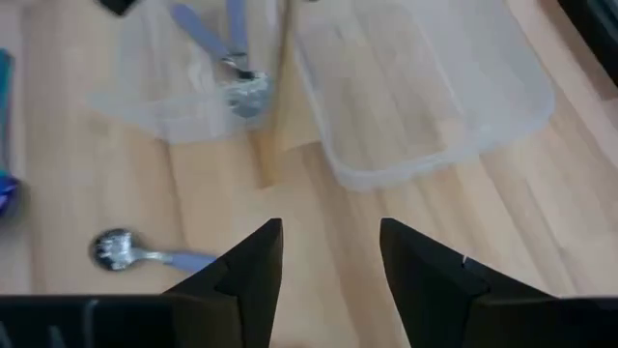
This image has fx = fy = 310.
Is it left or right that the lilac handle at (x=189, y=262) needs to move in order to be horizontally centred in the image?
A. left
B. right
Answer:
B.
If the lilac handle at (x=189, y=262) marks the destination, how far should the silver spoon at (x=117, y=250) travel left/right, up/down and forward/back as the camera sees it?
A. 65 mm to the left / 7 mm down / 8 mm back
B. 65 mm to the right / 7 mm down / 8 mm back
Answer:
B.
